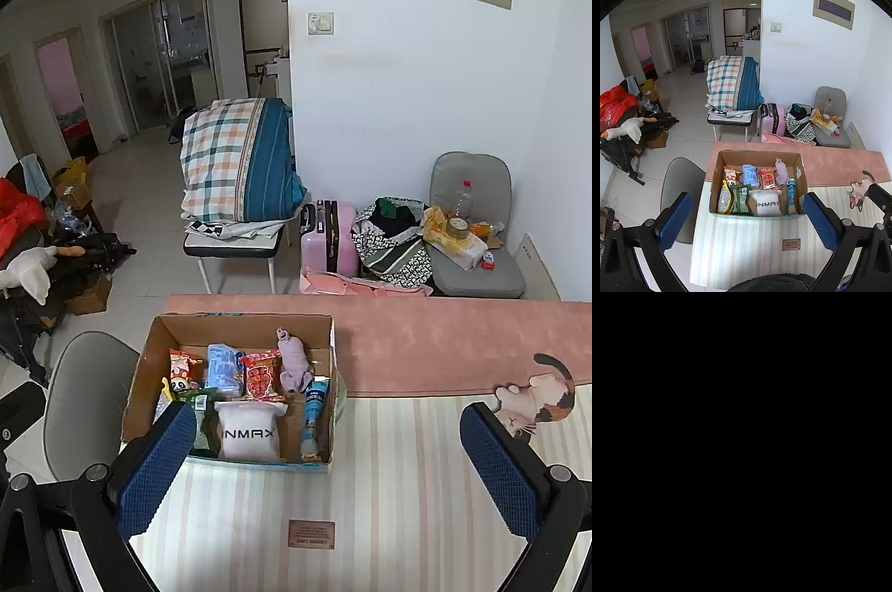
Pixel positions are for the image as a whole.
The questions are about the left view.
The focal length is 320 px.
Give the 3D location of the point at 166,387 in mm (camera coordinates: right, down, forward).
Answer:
(-238, 162, 528)

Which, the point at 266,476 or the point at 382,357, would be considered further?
the point at 382,357

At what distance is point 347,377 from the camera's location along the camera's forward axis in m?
0.581

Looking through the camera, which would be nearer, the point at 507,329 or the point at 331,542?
the point at 331,542

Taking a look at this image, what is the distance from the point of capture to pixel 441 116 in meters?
1.005

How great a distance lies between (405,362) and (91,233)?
6.962ft

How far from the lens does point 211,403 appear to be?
519 mm

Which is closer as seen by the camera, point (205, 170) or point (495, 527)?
point (495, 527)

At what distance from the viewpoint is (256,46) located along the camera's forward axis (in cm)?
290.8

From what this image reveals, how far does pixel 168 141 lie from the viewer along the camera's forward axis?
3.304 m

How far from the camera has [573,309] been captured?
628mm

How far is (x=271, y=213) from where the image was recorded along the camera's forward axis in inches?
49.65

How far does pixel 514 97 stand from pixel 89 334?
156.8cm

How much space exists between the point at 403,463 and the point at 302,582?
271mm

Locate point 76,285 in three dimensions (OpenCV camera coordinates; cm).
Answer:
(-136.3, -8.1, 163.1)

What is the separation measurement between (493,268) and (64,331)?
7.735ft

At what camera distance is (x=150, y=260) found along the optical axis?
6.371 feet
